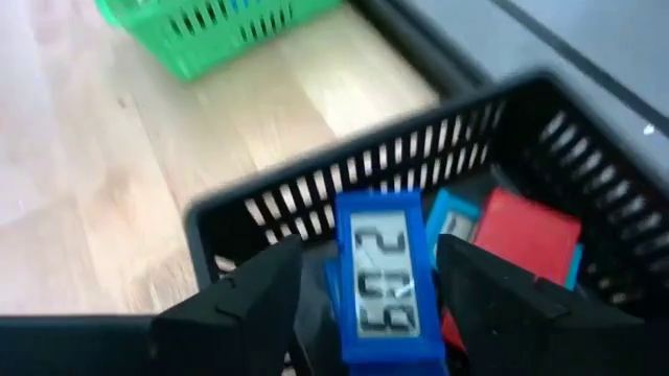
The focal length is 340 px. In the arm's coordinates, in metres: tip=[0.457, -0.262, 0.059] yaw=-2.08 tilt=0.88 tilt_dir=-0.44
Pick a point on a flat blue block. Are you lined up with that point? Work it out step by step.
Flat blue block: pixel (382, 274)
Where the gripper would land if lowered straight down: (368, 266)
Gap right in the picture ≈ 0.005 m
Gap up in the picture ≈ -0.003 m
Picture right, in the arm's axes = (cos(yaw), sin(yaw)) = (cos(-2.08), sin(-2.08)) = (-0.487, -0.873)
Picture up, in the arm's axes = (-sin(yaw), cos(yaw)) = (0.873, -0.487)
Move = gap right × picture right + gap up × picture up = 0.005 × (-0.487, -0.873) + (-0.003) × (0.873, -0.487) = (-0.005, -0.003) m
Goal = tip + move = (0.457, -0.262) + (-0.005, -0.003) = (0.452, -0.265) m
Distance to move = √((-0.005)² + (-0.003)²) = 0.006 m
Lined up (within 0.02 m)? 0.006 < 0.02, so yes
